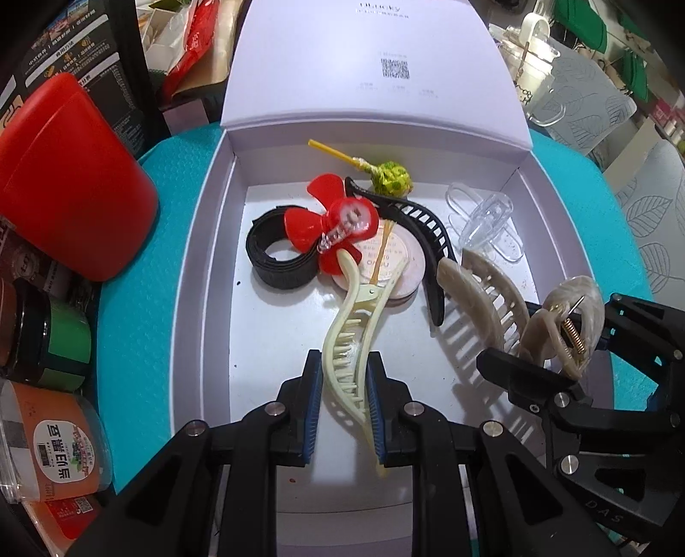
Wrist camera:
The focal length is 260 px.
Seen from the camera, the surface at <543, 227> lies at a depth of 14.5 cm.
The segment joining the surface at <323, 112> and the surface at <312, 207> has a length of 6.5 cm.
The surface at <312, 207> is at a depth of 17.0 cm.
Of the surface at <247, 291> and the surface at <461, 279>, the one with the larger depth is the surface at <247, 291>.
Measured from the camera, the surface at <285, 370> is 13.4 cm away.
The distance from the surface at <543, 227> to the surface at <247, 291> is 20.7 cm.
The distance from the camera to the surface at <323, 112> is 12.9 cm.
